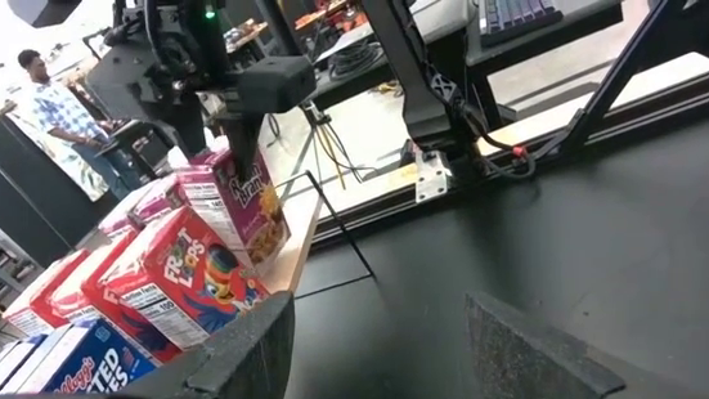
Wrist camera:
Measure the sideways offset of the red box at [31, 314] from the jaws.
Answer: That's 25.7 cm left.
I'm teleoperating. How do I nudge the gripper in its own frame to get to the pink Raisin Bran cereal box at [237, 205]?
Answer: Go 10.5 cm left, 4.7 cm down and 26.3 cm forward.
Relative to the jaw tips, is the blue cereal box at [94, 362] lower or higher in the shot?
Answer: In the shot, the blue cereal box at [94, 362] appears lower than the jaw tips.
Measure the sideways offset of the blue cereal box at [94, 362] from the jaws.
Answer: That's 14.2 cm left.
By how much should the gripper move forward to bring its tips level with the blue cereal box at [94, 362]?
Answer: It's 8.7 cm.
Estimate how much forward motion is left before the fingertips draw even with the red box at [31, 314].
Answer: Roughly 18.8 cm ahead of the tips.
